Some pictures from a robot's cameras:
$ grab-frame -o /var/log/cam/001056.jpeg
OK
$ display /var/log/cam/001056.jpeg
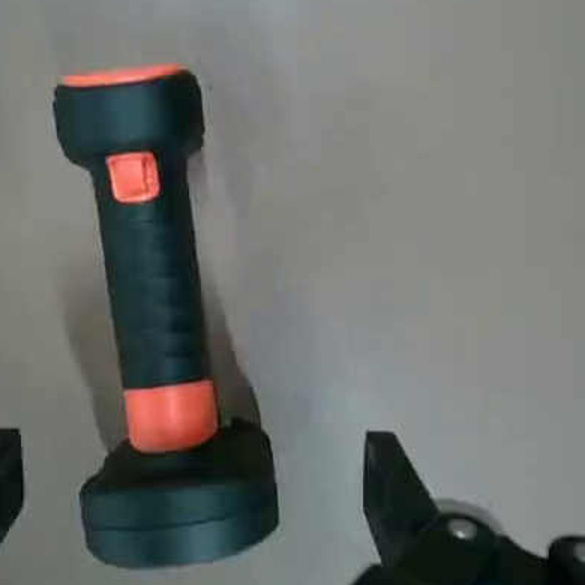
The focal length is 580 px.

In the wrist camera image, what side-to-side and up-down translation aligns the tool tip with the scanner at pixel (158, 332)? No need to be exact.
Left: 2 cm, up: 2 cm.
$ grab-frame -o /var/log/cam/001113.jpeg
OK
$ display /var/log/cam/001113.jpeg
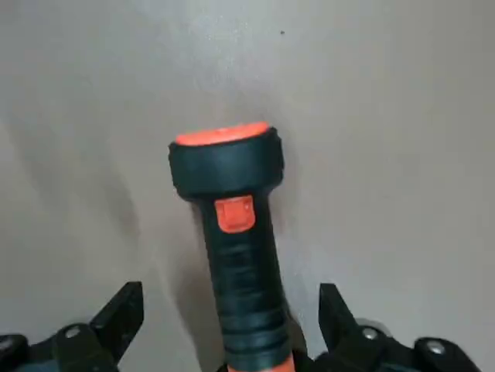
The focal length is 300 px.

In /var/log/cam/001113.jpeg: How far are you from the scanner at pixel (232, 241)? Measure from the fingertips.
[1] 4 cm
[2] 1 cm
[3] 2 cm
1
